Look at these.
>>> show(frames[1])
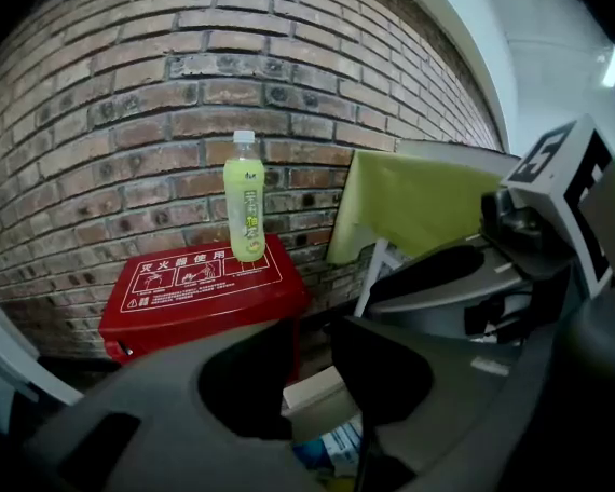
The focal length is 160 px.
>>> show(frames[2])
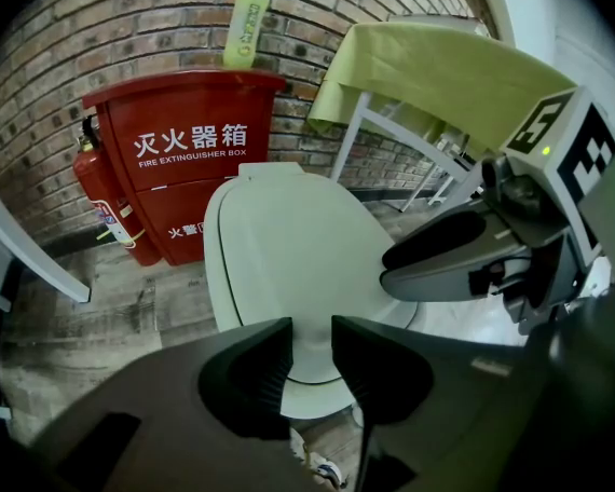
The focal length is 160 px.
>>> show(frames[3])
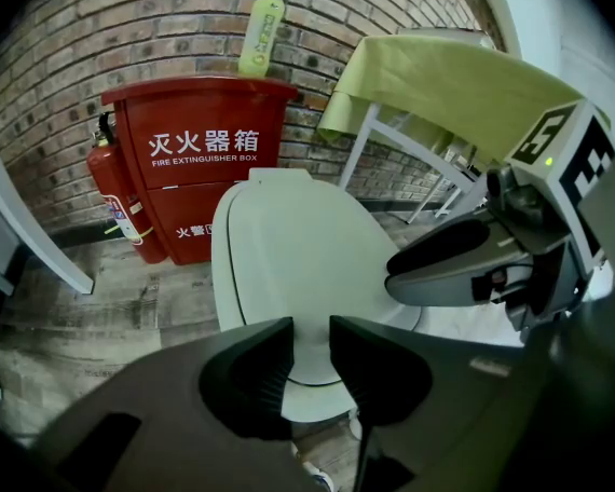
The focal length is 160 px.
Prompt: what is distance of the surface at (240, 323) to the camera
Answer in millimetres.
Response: Around 108 mm.

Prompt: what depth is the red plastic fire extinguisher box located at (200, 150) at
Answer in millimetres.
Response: It's about 257 mm away.

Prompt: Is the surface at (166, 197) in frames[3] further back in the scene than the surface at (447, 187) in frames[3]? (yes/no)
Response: no

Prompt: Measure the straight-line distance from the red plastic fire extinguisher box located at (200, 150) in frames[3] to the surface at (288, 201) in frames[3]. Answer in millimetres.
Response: They're about 253 mm apart.

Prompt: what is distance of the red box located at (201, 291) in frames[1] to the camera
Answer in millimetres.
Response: It's 231 mm away.

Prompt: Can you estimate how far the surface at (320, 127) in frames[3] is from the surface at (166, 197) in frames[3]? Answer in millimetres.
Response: My estimate is 481 mm.

